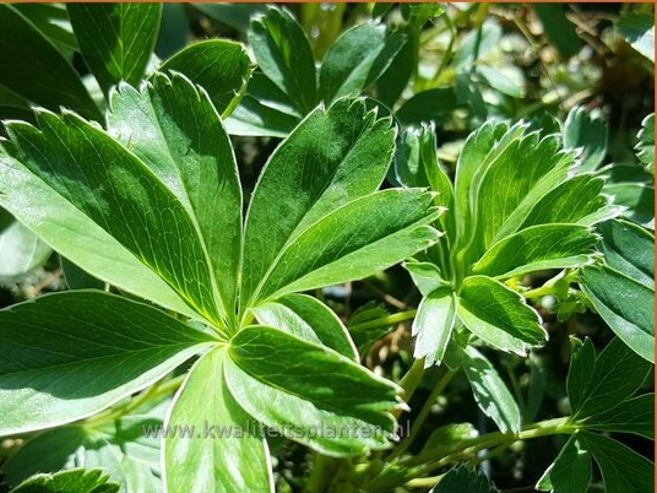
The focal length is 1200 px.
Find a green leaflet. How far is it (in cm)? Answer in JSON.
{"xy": [63, 373], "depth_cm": 13.5}
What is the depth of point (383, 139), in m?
0.14
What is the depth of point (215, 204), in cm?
14.1
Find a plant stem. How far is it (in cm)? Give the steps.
Pixel: (486, 443)
Edges: (406, 462), (577, 426)
Apparent span = √((577 − 406)² + (462 − 426)²) = 175 px
Actual span ≈ 2.3 cm
Depth = focal length × actual span / apparent span = 1200 × 2.3 / 175 = 15.8 cm
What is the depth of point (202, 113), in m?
0.14
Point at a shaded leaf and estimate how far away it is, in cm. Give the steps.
Pixel: (308, 321)
Edges: (258, 305), (358, 355)
Apparent span = √((358 − 258)² + (355 − 305)²) = 112 px
Actual span ≈ 1.2 cm
Depth = focal length × actual span / apparent span = 1200 × 1.2 / 112 = 12.9 cm
